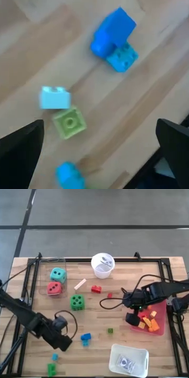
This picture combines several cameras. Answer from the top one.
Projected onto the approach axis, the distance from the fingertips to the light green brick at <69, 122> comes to 9.6 centimeters.
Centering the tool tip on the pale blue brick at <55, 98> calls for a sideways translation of 4.6 centimeters left.
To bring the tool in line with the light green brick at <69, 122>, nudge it left.
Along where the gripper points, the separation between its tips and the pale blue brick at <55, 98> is 8.8 centimeters.
